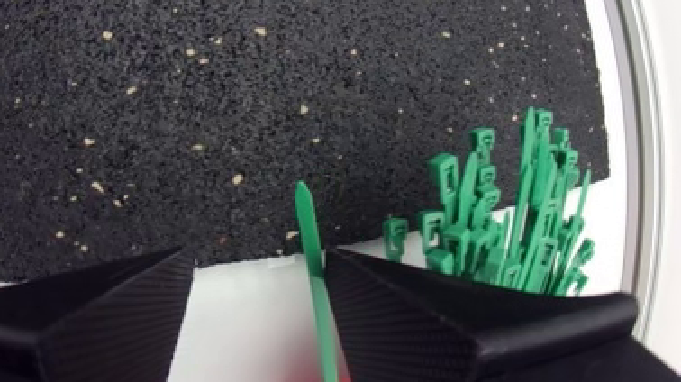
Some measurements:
**Question:** If I drew a straight line from the spot at <418, 136> to the spot at <604, 81>, how long would it be in cm? Use a full sentence.
**Answer:** The straight-line distance between the spot at <418, 136> and the spot at <604, 81> is 26.7 cm.

**Question:** The spot at <555, 218> — depth in cm? Use a full sentence.
**Answer:** Judging by eye, the spot at <555, 218> is 15.8 cm from the camera.

**Question:** Which object, the spot at <604, 81> or the spot at <265, 163>, has more distance to the camera? Use a full sentence.
**Answer:** Of the spot at <604, 81> and the spot at <265, 163>, the more distant from the viewpoint is the spot at <604, 81>.

**Question:** From the camera's point of view, is the spot at <418, 136> more than 40 cm away?
**Answer:** no

